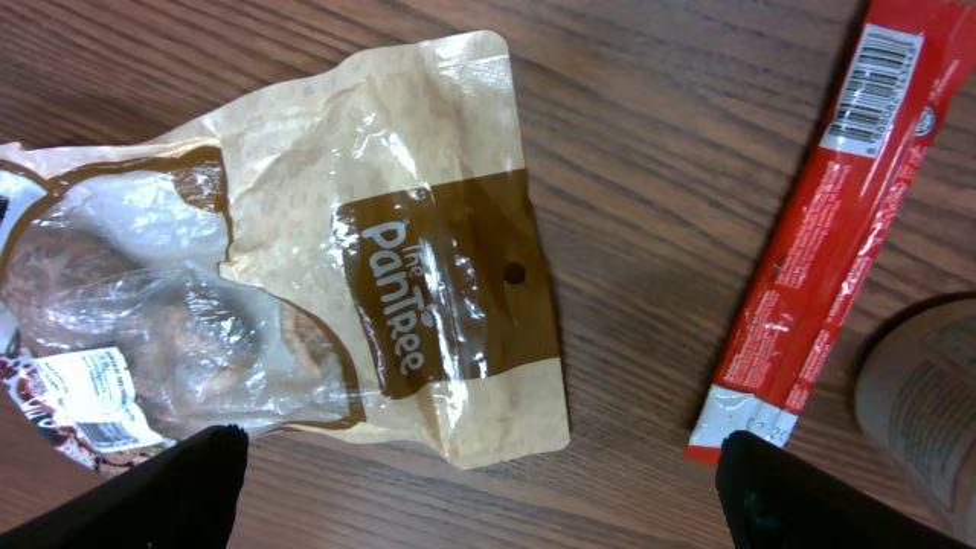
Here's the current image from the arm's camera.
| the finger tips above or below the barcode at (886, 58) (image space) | below |
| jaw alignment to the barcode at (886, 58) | 11cm right, then 7cm up |
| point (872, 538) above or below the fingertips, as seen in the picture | below |
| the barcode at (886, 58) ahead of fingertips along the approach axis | 7cm |
